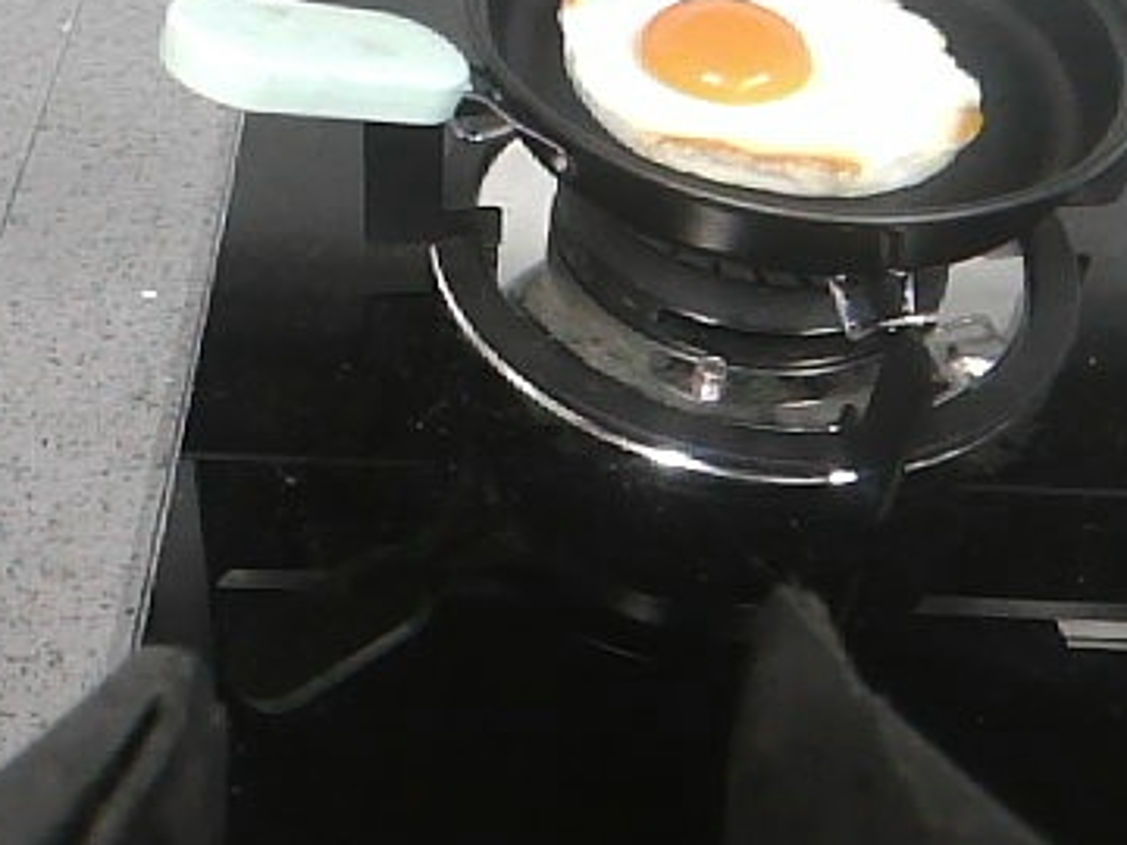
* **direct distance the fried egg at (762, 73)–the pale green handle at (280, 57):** 12.8 centimetres.
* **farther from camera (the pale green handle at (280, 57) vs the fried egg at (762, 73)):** The fried egg.
